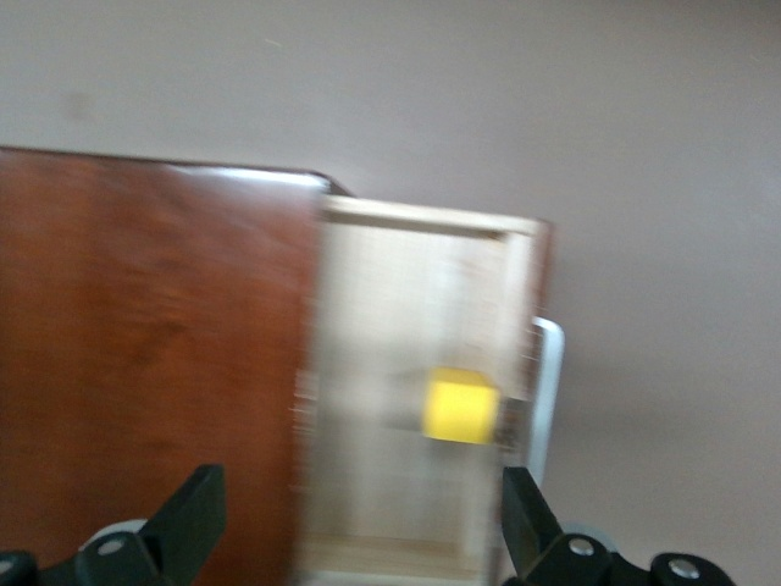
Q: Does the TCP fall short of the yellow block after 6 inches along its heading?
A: Yes.
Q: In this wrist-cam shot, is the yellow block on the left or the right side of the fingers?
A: Right.
